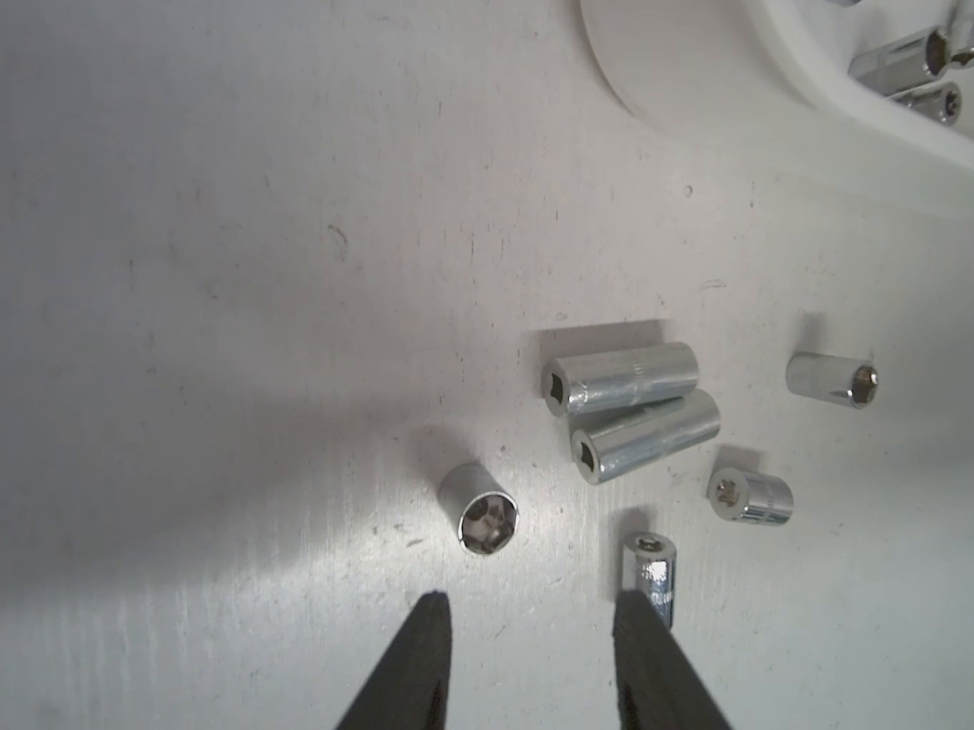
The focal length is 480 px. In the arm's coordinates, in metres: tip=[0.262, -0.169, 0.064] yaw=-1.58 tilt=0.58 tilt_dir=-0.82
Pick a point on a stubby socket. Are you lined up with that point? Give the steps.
Stubby socket: pixel (484, 510)
Going straight down, the gripper lands at: (438, 510)
Gap right in the picture ≈ 0.012 m
Gap up in the picture ≈ 0.000 m
Picture right, in the arm's axes = (cos(yaw), sin(yaw)) = (cos(-1.58), sin(-1.58)) = (-0.009, -1.000)
Picture up, in the arm's axes = (-sin(yaw), cos(yaw)) = (1.000, -0.009)
Move = gap right * picture right + gap up * picture up = 0.012 * (-0.009, -1.000) + 0.000 * (1.000, -0.009) = (0.000, -0.012) m
Goal = tip + move = (0.262, -0.169) + (0.000, -0.012) = (0.262, -0.181) m
Distance to move = sqrt(0.000^2 + (-0.012)^2) = 0.012 m
Lined up (within 0.02 m)? 0.012 < 0.02, so yes
